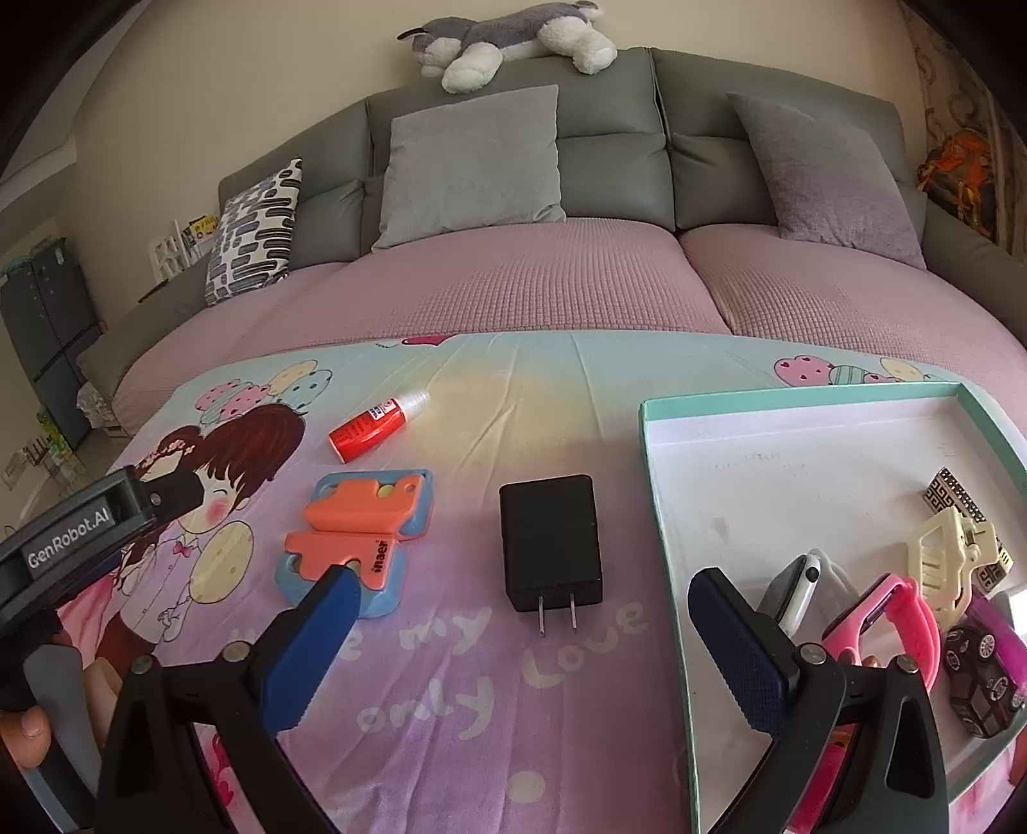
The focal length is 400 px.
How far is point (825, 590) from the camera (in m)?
0.114
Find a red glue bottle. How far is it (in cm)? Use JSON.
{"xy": [376, 426], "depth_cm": 24.6}
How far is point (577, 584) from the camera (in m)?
0.143
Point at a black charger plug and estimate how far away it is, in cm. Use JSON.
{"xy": [551, 543], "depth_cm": 15.4}
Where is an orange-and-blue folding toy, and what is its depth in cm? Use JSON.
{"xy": [357, 546], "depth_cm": 17.5}
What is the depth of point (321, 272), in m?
0.837
